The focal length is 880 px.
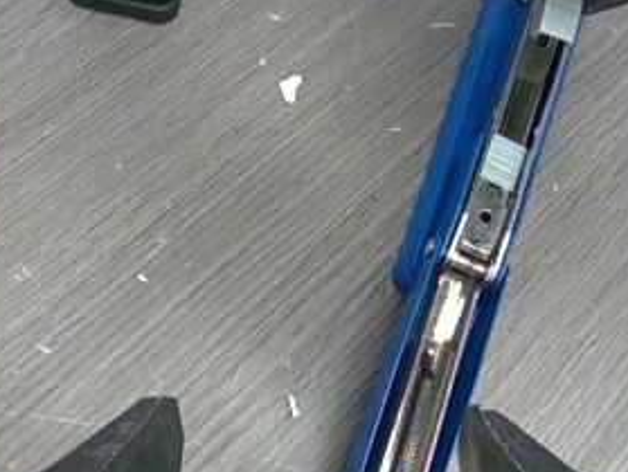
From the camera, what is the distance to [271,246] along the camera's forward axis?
272 mm

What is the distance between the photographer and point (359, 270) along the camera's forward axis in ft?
0.91

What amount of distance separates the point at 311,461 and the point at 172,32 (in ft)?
0.48

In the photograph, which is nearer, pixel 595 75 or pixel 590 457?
pixel 590 457

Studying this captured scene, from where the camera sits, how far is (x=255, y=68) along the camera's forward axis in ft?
0.97

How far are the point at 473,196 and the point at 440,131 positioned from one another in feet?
0.14

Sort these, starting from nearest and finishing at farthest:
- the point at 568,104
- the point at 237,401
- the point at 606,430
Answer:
the point at 237,401 → the point at 606,430 → the point at 568,104

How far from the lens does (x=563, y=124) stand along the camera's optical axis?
318mm

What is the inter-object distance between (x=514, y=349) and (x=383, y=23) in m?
0.12

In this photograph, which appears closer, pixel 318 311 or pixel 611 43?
pixel 318 311

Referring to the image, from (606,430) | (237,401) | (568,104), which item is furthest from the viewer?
(568,104)

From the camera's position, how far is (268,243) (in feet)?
0.90

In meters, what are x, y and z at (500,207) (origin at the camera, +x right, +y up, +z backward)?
(0.056, 0.008, -0.267)

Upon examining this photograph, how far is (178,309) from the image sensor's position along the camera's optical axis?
0.26 meters

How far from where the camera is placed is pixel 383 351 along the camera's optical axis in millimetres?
268

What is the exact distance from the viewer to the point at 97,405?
0.24 meters

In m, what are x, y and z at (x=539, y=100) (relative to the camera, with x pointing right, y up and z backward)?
(0.071, 0.042, -0.281)

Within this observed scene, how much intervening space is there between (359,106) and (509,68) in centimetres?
5.0

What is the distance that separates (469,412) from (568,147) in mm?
190

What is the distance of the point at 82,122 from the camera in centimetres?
27.4

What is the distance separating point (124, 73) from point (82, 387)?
4.02 inches

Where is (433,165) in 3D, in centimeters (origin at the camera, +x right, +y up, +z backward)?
(3.9, 2.3, -29.0)

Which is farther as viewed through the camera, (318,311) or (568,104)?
(568,104)
